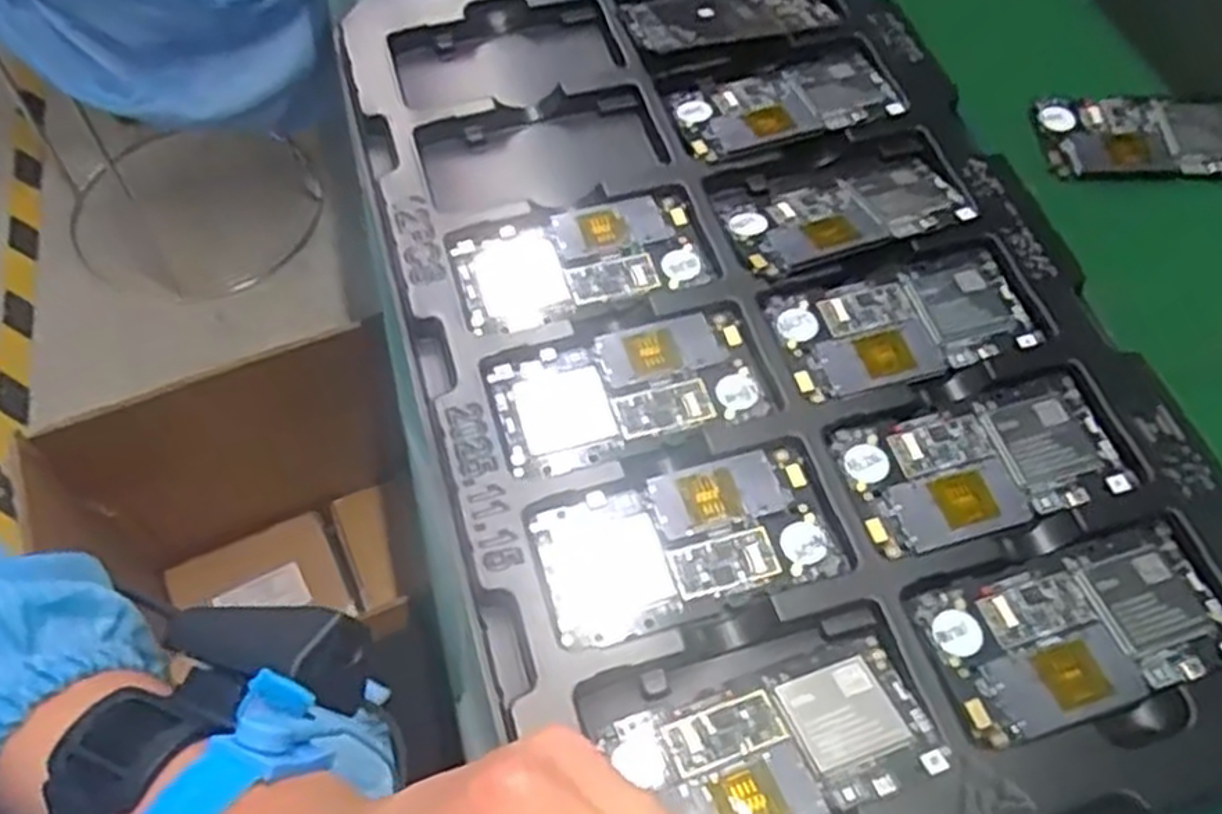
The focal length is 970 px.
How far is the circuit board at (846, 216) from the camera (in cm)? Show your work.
Edges: (731, 238), (964, 195)
True size ≈ 12.6 cm
Apparent size = √((964 - 731)² + (238 - 195)²) = 237 px
Depth = focal length × true size / apparent size = 970 × 12.6 / 237 = 51.6 cm
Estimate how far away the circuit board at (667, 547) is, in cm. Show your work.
Edges: (544, 589), (820, 500)
True size ≈ 12.6 cm
Apparent size = √((820 - 544)² + (589 - 500)²) = 290 px
Depth = focal length × true size / apparent size = 970 × 12.6 / 290 = 42.1 cm
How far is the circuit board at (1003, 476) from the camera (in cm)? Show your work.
Edges: (850, 491), (1108, 425)
True size ≈ 12.3 cm
Apparent size = √((1108 - 850)² + (491 - 425)²) = 266 px
Depth = focal length × true size / apparent size = 970 × 12.3 / 266 = 44.9 cm
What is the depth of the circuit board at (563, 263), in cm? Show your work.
Edges: (458, 292), (695, 227)
True size ≈ 12.8 cm
Apparent size = √((695 - 458)² + (292 - 227)²) = 246 px
Depth = focal length × true size / apparent size = 970 × 12.8 / 246 = 50.5 cm
